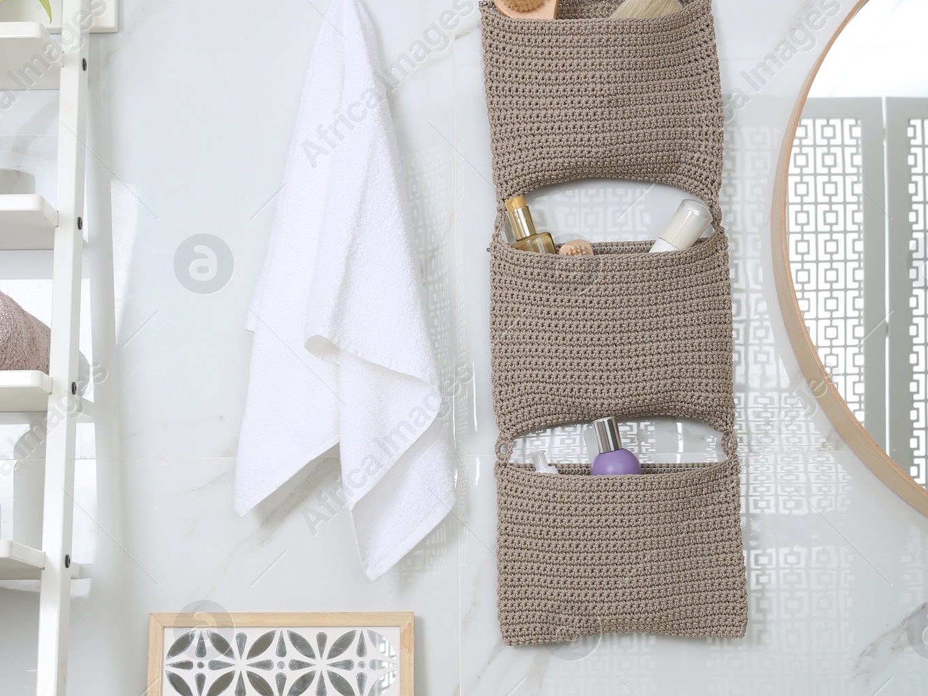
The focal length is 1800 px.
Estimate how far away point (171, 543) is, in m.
1.859
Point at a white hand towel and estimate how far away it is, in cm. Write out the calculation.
Pixel: (344, 313)
Edges: (335, 1), (369, 575)
Size in the image = √((369 − 335)² + (575 − 1)²) = 575 px
True size ≈ 57.5 cm
Depth = focal length × true size / size in the image = 1800 × 57.5 / 575 = 180.0 cm
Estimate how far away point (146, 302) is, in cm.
188.6
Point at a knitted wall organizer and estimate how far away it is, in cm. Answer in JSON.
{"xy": [613, 326], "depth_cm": 182.8}
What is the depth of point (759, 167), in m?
1.887
